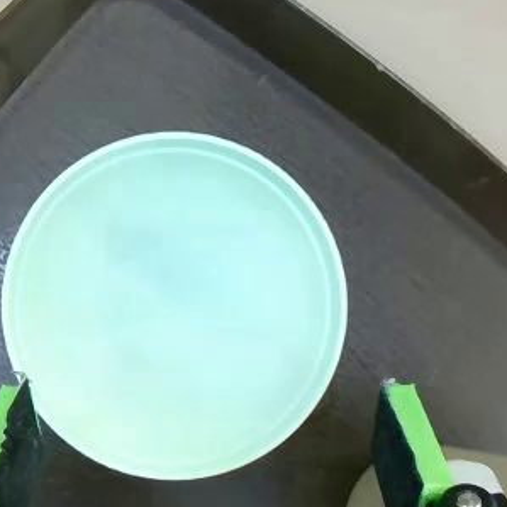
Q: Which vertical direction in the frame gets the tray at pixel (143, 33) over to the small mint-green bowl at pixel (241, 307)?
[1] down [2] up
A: 1
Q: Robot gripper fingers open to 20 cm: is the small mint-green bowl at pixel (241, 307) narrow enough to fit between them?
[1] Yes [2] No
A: 1
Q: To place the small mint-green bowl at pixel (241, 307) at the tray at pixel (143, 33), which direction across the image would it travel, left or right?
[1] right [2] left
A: 2
